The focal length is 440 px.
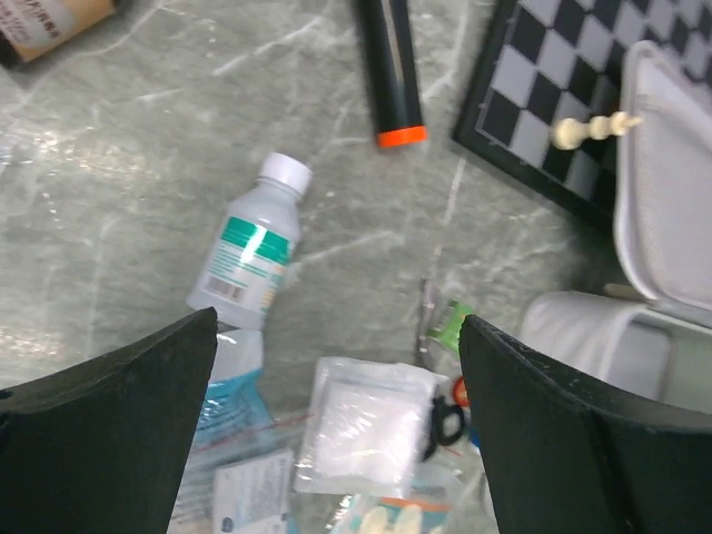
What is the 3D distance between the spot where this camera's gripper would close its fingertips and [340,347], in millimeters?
170

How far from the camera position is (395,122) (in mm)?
286

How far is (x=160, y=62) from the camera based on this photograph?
246 millimetres

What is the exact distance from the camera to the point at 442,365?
357 mm

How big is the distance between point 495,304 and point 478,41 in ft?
0.70

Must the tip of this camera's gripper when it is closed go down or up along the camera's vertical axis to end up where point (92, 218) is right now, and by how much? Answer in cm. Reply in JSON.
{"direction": "up", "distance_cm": 4.6}

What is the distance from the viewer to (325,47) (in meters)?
0.29

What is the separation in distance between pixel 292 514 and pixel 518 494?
10.28 inches

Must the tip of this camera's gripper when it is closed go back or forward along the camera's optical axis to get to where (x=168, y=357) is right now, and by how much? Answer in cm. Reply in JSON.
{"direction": "back", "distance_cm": 3.8}

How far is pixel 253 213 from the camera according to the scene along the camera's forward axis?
0.24 meters

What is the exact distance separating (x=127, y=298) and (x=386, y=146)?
188mm

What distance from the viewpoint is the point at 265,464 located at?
275 millimetres

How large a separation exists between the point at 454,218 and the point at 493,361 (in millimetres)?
248

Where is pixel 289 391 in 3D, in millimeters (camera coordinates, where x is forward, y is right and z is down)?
(300, -45, 84)

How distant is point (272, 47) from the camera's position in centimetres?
27.2

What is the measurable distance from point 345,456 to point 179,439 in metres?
0.20

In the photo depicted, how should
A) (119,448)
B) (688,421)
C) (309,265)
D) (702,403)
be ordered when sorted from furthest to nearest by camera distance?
1. (702,403)
2. (309,265)
3. (119,448)
4. (688,421)

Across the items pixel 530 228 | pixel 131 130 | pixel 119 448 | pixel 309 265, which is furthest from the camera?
pixel 530 228

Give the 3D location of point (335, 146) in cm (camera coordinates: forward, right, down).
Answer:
(29.8, -1.3, -8.5)

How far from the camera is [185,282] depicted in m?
0.26

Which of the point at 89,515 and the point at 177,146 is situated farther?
the point at 177,146

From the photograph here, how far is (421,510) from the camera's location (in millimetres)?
353

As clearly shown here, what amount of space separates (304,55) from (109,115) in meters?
0.12

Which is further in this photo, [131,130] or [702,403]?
[702,403]

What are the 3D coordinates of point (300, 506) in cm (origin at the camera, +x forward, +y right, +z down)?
(31.3, -3.9, 17.1)

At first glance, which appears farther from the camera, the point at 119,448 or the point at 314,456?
the point at 314,456

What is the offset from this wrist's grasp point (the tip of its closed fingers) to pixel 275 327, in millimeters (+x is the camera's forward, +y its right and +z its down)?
(142, -47, 21)
